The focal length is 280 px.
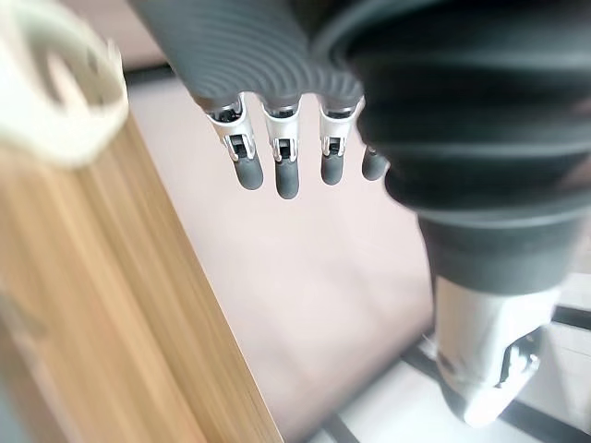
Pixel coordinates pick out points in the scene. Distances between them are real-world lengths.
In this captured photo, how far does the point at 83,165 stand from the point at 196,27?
0.322 m

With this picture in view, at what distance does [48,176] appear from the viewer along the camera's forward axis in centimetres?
23.3

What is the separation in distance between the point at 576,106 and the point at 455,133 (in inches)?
0.63

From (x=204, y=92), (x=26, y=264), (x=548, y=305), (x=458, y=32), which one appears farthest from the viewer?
(x=26, y=264)

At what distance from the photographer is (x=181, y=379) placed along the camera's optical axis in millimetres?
340

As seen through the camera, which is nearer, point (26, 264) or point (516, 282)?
point (516, 282)

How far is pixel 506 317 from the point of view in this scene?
2.50 inches

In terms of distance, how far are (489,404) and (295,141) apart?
13.3cm

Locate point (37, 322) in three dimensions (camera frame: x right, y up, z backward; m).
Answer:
(-0.172, -0.059, -0.179)

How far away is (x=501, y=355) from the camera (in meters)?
0.068

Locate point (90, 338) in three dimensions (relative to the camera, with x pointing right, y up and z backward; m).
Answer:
(-0.163, -0.081, -0.213)

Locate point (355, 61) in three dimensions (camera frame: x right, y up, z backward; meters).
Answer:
(0.010, 0.034, -0.058)

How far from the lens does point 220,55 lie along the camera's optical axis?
0.069m

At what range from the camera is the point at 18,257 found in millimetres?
180

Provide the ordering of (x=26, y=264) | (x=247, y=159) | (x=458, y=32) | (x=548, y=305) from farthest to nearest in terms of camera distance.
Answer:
(x=26, y=264), (x=247, y=159), (x=548, y=305), (x=458, y=32)

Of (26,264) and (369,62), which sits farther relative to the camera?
(26,264)

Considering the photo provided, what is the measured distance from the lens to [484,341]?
0.221 feet

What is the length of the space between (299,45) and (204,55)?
0.024m

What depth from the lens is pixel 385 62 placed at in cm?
5.2

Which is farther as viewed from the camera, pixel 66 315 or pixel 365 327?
pixel 365 327

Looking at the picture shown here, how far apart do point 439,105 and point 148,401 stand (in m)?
0.318

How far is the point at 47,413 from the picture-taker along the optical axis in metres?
0.175
